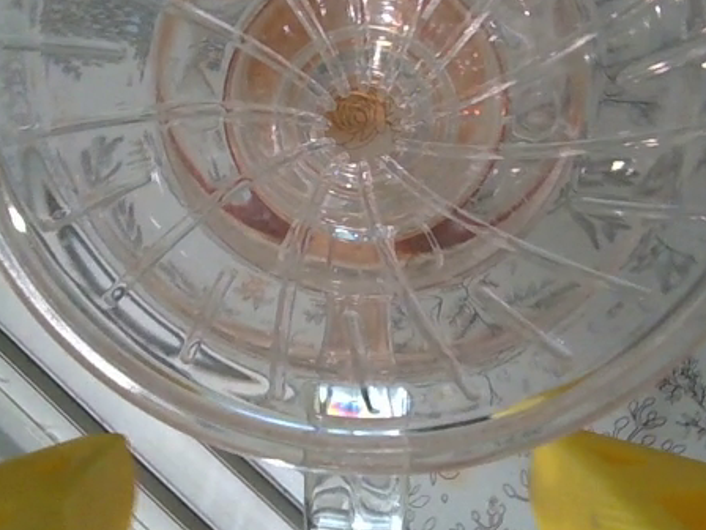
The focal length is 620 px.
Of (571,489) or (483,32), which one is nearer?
(571,489)

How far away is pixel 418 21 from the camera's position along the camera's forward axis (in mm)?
145

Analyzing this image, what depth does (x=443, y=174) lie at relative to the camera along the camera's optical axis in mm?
147

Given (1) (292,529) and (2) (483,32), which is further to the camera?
(1) (292,529)

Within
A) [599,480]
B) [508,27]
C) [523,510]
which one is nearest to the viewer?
[599,480]

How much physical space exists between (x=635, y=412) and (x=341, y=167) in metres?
0.158

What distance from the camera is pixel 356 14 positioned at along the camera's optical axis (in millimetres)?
145

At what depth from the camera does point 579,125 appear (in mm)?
140

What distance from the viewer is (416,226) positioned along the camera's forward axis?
0.148 m

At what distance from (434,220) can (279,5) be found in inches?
2.52

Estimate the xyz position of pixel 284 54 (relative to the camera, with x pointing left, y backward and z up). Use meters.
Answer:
(0.017, -0.147, 0.051)

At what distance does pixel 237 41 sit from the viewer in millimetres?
146

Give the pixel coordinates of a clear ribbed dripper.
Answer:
(358, 115)

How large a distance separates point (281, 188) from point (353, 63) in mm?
35

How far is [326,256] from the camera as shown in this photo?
14.7 cm

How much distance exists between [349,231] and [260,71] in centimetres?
4.5

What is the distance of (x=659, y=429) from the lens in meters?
0.235

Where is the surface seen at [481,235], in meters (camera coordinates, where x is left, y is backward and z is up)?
(-0.030, -0.146, 0.007)
